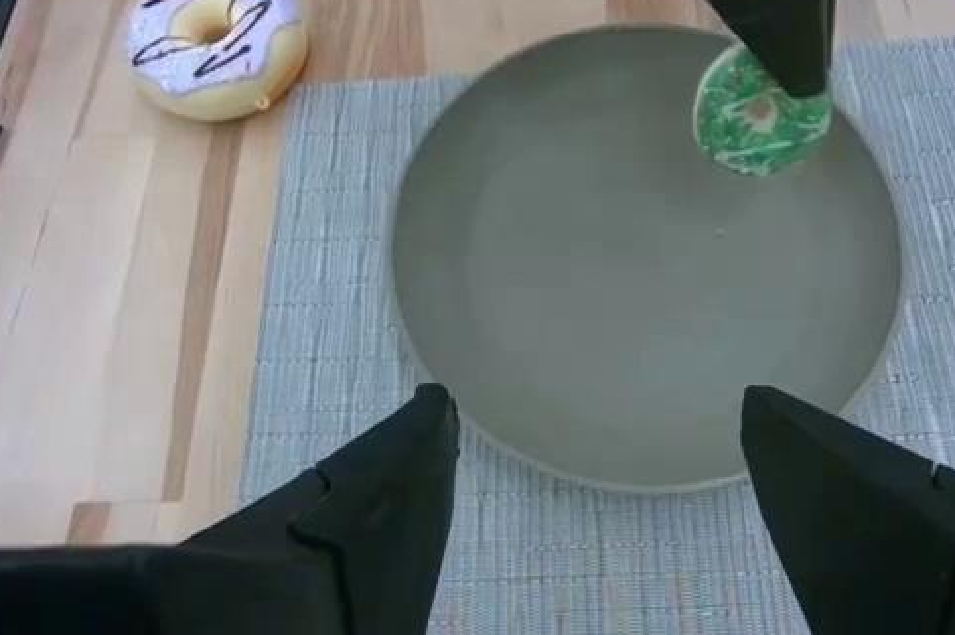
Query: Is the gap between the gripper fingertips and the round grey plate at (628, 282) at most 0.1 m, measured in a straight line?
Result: no
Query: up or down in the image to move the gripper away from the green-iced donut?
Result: down
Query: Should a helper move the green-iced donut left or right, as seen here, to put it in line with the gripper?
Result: left
